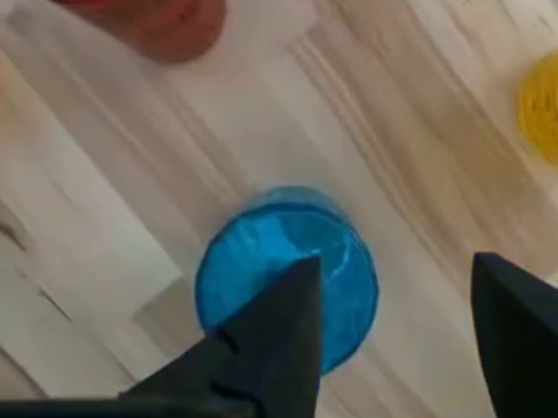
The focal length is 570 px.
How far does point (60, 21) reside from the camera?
0.892 ft

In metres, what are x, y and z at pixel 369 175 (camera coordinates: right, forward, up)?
(0.045, 0.274, 0.016)

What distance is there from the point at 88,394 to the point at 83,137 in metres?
0.124

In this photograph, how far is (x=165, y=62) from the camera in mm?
269

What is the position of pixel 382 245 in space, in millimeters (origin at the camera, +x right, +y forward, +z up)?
(52, 278, -18)

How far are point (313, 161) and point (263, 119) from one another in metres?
0.031

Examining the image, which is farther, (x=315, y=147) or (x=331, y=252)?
(x=315, y=147)

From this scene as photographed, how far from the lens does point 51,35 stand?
27.3cm

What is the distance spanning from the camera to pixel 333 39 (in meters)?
0.267

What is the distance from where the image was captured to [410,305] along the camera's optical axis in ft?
0.919

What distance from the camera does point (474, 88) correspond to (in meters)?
0.266

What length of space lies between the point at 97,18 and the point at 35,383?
19.6 cm

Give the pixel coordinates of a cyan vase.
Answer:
[261,256]

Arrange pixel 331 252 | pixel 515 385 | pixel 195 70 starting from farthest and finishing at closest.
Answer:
pixel 195 70
pixel 331 252
pixel 515 385

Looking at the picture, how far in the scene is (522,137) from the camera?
0.268 meters

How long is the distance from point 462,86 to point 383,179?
0.195 feet

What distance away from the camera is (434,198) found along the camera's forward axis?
27.4 cm

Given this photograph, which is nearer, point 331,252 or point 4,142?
point 331,252
